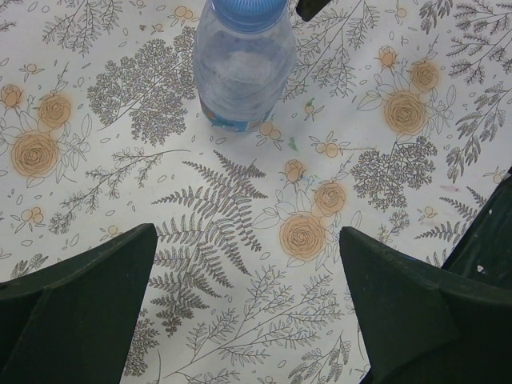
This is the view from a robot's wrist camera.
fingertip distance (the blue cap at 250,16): 9 centimetres
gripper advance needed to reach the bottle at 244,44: 5 centimetres
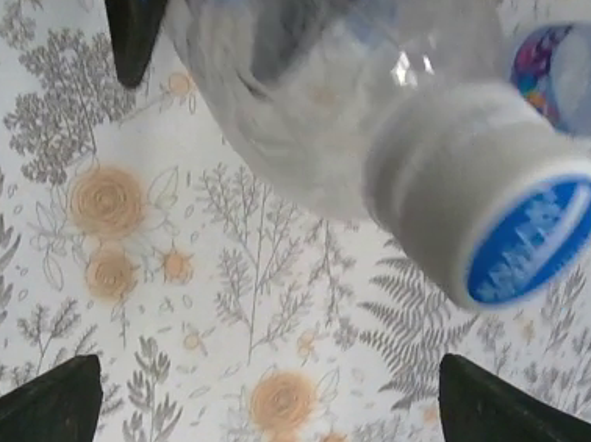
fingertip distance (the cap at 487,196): 8 centimetres
